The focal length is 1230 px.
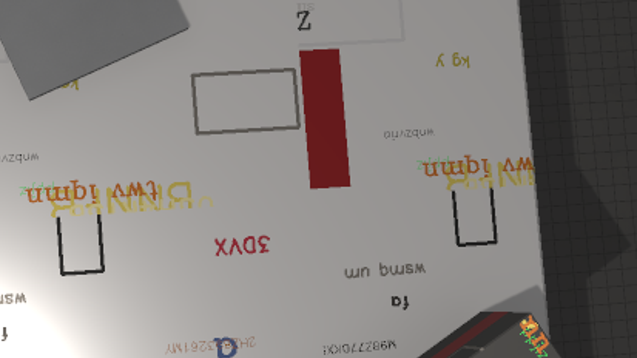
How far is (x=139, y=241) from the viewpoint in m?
0.590

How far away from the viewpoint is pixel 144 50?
23.62 inches

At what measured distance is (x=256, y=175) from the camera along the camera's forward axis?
606 mm

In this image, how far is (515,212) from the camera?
2.073ft
